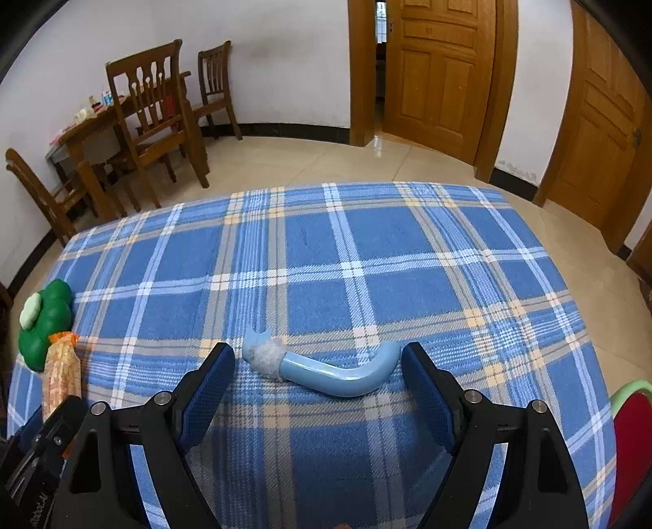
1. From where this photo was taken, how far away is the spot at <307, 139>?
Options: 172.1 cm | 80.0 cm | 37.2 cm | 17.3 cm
172.1 cm
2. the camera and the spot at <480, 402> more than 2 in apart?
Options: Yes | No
Yes
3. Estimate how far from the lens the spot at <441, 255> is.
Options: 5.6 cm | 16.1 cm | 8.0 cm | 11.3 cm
16.1 cm
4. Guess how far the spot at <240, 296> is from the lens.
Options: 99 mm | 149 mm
149 mm
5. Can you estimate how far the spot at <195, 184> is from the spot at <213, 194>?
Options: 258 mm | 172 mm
258 mm
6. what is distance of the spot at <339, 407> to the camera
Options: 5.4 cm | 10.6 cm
10.6 cm
